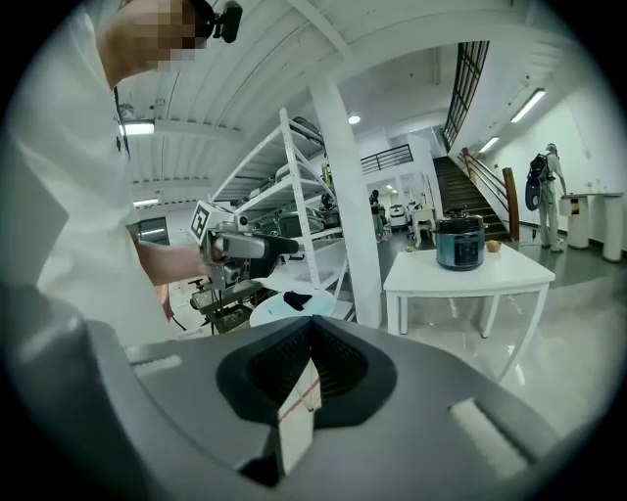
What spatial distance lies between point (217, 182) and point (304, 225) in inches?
147.26

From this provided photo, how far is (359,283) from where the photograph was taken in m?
1.31

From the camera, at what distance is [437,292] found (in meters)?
0.50

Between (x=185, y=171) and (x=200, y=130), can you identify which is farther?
(x=185, y=171)

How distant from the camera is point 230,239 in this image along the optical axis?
0.20 m

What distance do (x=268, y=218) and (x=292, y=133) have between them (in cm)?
82.1

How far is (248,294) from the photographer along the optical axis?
4.448ft

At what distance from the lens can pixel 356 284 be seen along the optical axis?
4.360 ft

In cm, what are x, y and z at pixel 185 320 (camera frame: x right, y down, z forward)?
(-219.6, 127.8, 188.4)

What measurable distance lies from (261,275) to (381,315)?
1557mm

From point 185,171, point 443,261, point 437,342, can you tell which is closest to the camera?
point 443,261

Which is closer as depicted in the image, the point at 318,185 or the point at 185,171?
the point at 318,185

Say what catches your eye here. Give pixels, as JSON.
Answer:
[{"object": "pressure cooker", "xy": [459, 246]}]

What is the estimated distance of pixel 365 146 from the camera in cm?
591.9

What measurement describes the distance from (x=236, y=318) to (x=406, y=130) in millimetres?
8477

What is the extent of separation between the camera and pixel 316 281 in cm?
101.4

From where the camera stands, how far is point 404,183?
566.6 cm

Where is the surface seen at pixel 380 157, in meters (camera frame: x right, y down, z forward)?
(2.981, -4.026, 5.841)
